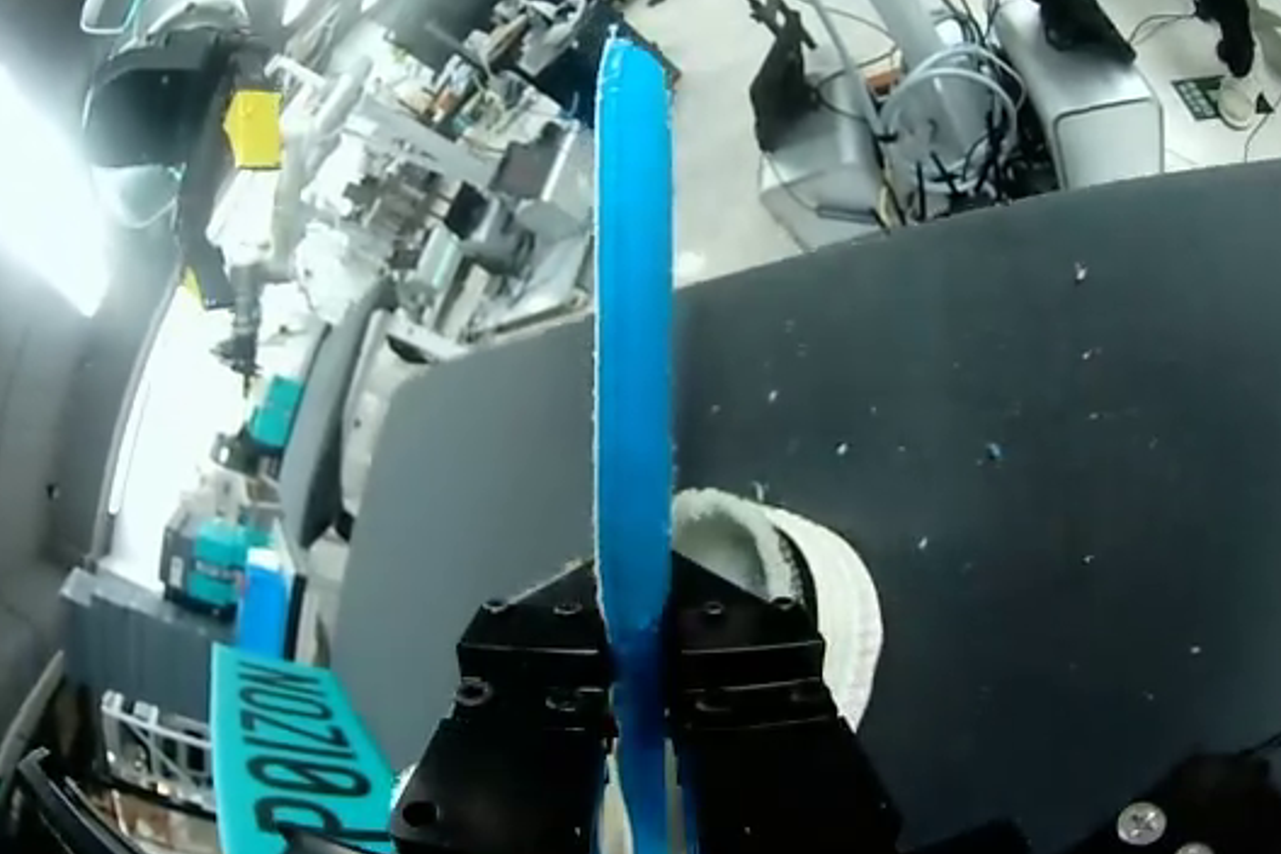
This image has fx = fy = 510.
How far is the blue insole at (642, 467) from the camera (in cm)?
8.2
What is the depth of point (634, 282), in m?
0.074
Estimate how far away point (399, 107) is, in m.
1.638
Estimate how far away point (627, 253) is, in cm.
7.4
